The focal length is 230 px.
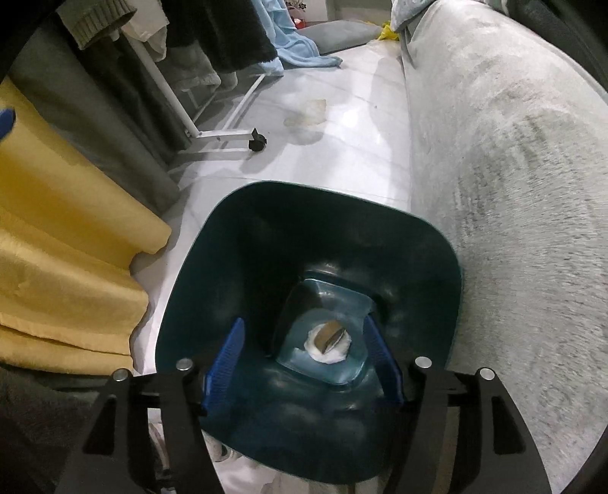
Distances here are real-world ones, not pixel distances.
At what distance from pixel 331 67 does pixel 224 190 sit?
692 millimetres

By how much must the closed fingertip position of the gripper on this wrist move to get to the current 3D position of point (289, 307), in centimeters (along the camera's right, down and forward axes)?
(-2.8, 6.0, 29.7)

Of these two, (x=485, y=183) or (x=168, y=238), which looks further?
(x=168, y=238)

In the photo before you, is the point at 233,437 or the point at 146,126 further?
the point at 146,126

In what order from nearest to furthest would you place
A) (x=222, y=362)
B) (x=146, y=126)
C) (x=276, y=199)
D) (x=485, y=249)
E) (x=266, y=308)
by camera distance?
(x=222, y=362)
(x=485, y=249)
(x=276, y=199)
(x=266, y=308)
(x=146, y=126)

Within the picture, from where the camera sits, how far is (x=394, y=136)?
54.4 cm

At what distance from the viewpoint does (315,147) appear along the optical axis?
56.6cm

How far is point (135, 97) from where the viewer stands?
1.266 ft

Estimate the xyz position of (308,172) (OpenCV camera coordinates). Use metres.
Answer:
(0.012, -0.202, 0.541)

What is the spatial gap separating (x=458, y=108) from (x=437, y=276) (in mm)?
172

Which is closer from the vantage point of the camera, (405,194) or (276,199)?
(276,199)

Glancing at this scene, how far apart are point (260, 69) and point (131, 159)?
600 mm

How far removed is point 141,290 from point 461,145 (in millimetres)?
681

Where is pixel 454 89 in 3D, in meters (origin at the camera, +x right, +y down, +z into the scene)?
(0.169, -0.187, 0.168)

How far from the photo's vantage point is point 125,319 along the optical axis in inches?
17.77

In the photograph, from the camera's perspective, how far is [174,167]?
0.638 meters

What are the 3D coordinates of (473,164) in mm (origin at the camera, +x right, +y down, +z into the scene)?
(129, -69, 132)

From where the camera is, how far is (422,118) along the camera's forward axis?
12.65 inches

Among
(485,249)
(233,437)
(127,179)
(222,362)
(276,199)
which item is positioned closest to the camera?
(222,362)

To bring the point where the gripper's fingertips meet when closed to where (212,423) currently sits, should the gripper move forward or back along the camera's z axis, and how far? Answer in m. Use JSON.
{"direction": "forward", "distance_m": 0.023}

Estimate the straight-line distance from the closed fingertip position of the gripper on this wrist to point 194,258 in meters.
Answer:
0.120

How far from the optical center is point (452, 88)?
0.175 m

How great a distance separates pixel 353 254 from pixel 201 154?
605 mm

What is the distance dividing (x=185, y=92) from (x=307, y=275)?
0.707m

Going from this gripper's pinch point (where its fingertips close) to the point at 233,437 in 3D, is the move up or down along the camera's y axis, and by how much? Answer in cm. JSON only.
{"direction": "down", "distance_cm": 11.8}

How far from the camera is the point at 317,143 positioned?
57.0cm

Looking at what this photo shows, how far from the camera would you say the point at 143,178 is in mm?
453
